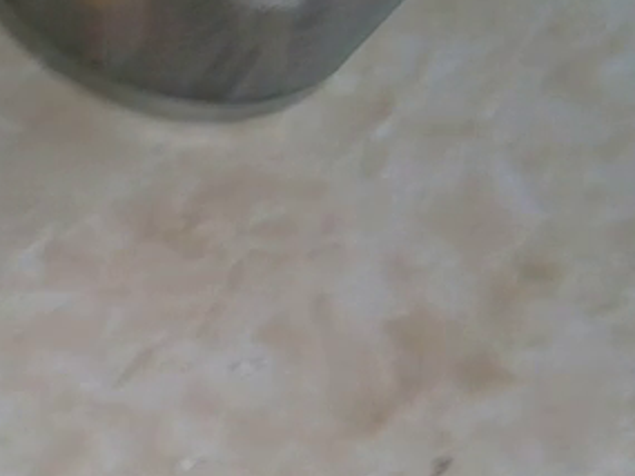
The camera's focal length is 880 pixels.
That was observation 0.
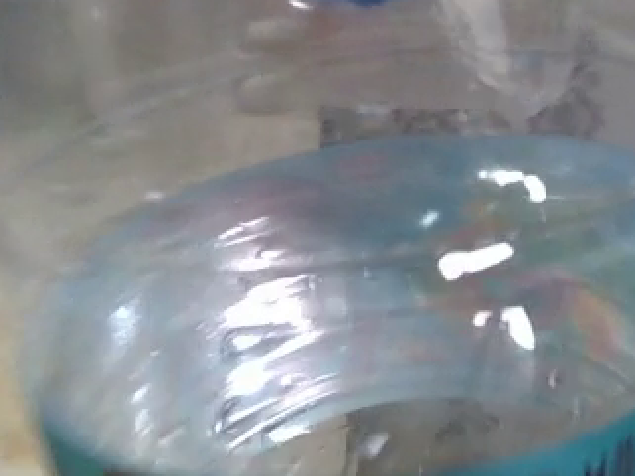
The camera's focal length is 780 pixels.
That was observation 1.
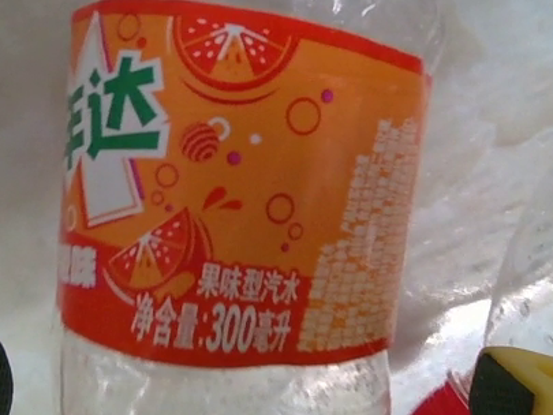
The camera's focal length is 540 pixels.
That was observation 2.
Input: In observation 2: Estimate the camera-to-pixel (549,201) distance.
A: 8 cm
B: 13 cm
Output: B
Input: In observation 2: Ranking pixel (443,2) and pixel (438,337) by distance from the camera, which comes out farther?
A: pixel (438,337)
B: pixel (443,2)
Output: A
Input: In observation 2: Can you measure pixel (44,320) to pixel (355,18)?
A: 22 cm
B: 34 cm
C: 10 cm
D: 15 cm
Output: C
